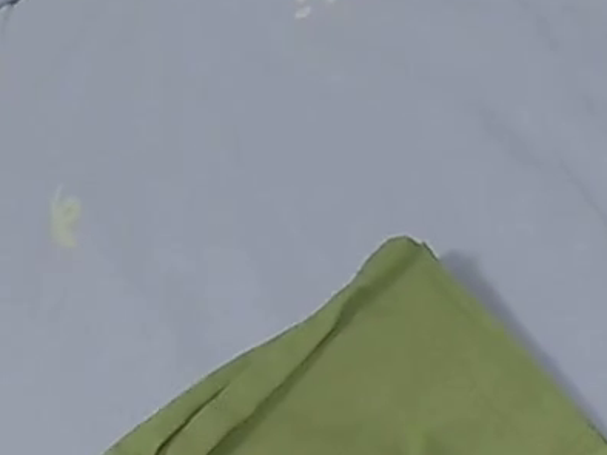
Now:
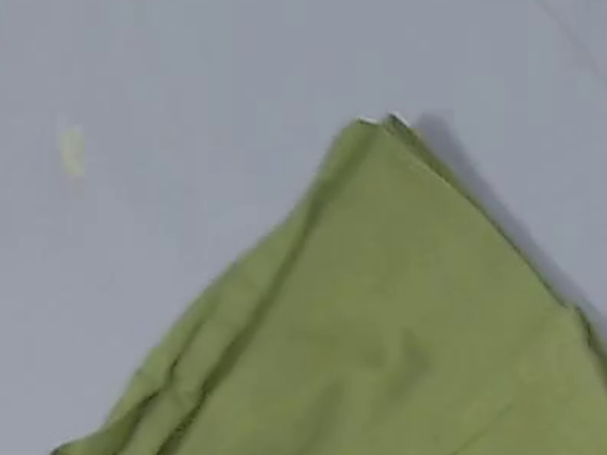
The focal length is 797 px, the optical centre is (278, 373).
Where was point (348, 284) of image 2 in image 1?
[372, 408]
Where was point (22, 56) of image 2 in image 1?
[22, 117]
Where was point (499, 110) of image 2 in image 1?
[540, 278]
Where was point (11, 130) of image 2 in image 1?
out of view
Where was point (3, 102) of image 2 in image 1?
out of view
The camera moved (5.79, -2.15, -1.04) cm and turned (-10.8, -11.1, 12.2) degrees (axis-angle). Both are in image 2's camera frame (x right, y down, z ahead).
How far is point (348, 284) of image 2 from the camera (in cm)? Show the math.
In image 1: (372, 408)
Lens distortion: small
Corrected for the turn = (372, 408) rotated by (10.8, 11.1, -12.2) degrees = (525, 217)
Parallax in x = 525 − 348 = 177 px
Pixels from centre = 525 − 278 = 247 px
Depth = (focal length × move right − pixels from centre × move ahead) ÷ parallax = (797 × 5.79 − 247 × (-1.04)) ÷ 177 = (4614.63 − (-256.88)) ÷ 177 = 4871.51 ÷ 177 = 27.5 cm
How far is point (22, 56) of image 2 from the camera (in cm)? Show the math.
In image 1: (22, 117)
Lens distortion: too large to triangulate
Depth by eye ≈ 51.5 cm
